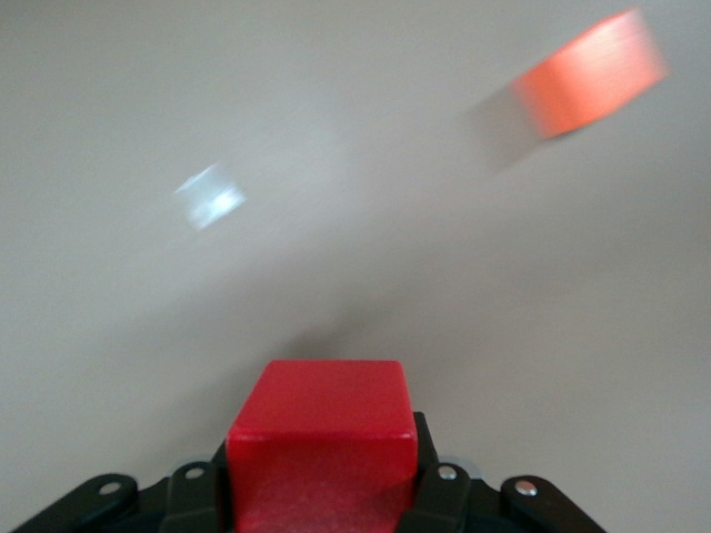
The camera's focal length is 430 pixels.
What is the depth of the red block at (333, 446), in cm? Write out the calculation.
Real size: about 5.0 cm
Endpoints: (227, 446), (416, 446)
Size in the image = 416 - 227 = 189 px
Distance from the camera = focal length * real size / size in the image = 430 * 5.0 / 189 = 11.4 cm
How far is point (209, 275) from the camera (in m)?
0.281
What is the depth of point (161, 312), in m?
0.278
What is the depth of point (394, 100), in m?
0.294
